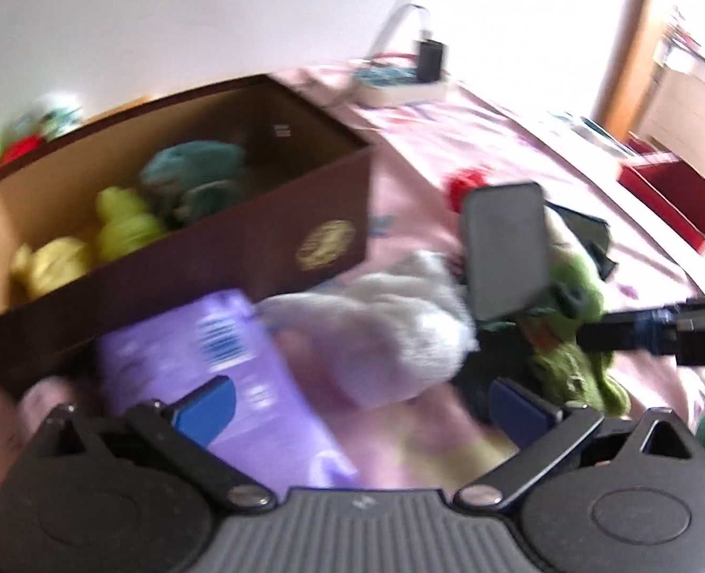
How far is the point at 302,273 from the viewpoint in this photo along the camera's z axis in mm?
288

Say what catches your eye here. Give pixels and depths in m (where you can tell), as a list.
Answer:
- white fluffy plush (385, 324): 0.222 m
- open brown cardboard box (228, 261): 0.230 m
- green doll (576, 303): 0.237 m
- purple pack (228, 372)

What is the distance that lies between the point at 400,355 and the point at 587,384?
135 millimetres

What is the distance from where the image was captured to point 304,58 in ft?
2.17

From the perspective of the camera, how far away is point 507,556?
0.04 m

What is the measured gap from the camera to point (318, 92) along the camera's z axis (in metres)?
0.58

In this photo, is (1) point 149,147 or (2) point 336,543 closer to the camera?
(2) point 336,543

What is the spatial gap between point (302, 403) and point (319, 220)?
0.12 m

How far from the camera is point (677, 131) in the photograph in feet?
5.66

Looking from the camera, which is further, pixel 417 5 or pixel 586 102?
pixel 586 102

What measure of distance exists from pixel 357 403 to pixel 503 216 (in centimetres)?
14.6

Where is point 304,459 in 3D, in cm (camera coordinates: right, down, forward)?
(-2.3, 8.0, 17.1)

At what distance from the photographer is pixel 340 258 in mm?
307

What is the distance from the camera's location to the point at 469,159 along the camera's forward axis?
1.539ft

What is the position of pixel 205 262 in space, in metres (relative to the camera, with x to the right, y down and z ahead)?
(-0.086, -0.014, 0.219)

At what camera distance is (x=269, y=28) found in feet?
1.91

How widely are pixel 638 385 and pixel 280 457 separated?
11.17 inches

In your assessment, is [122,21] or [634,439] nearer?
[634,439]
